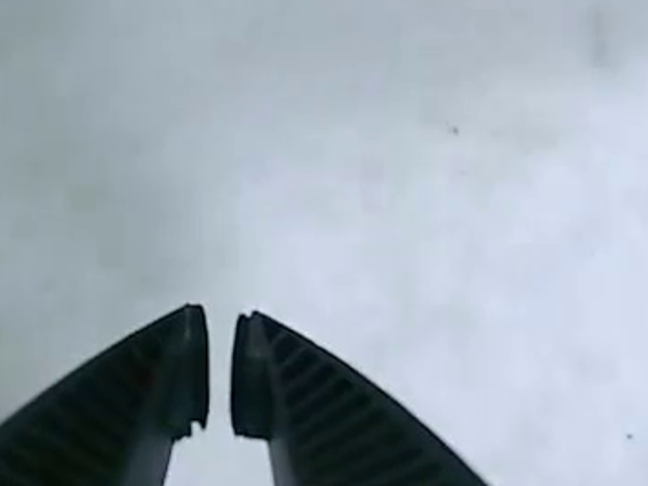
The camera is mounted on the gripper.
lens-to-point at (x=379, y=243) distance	191mm
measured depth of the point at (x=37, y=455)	94mm
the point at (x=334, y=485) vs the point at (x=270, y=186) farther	the point at (x=270, y=186)
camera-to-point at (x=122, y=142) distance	190mm
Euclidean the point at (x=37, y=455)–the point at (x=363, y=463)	38mm
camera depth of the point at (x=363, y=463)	98mm
